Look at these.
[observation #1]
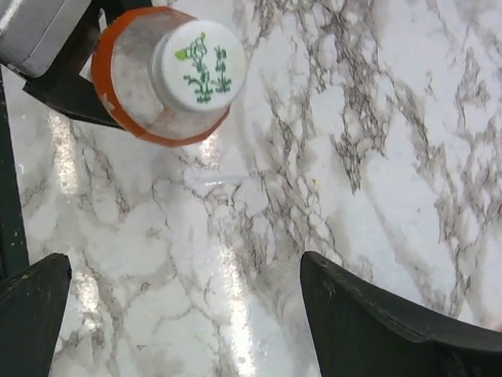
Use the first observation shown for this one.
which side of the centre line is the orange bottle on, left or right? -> left
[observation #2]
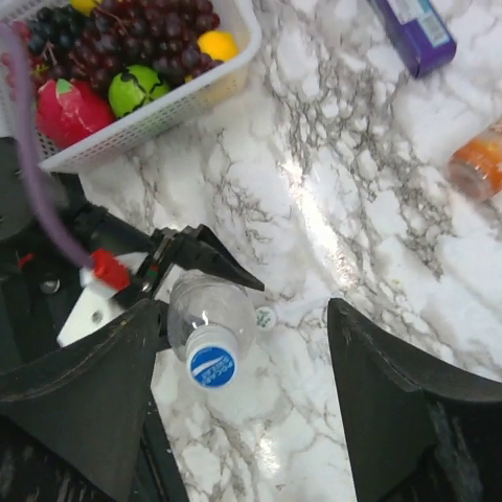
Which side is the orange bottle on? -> right
